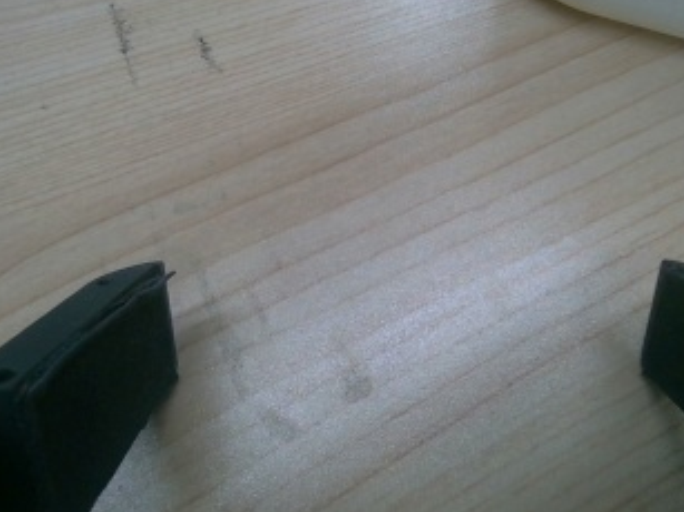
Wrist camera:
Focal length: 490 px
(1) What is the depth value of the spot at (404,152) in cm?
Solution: Roughly 12.0 cm.
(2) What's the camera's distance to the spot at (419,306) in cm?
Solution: It's about 10.3 cm away.
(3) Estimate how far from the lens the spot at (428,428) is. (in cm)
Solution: It's 9.3 cm away.
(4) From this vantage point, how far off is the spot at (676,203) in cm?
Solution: Roughly 11.2 cm from the viewpoint.
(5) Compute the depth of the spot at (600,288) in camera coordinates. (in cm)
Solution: Roughly 10.3 cm from the viewpoint.
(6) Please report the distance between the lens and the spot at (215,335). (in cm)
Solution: Roughly 10.2 cm.
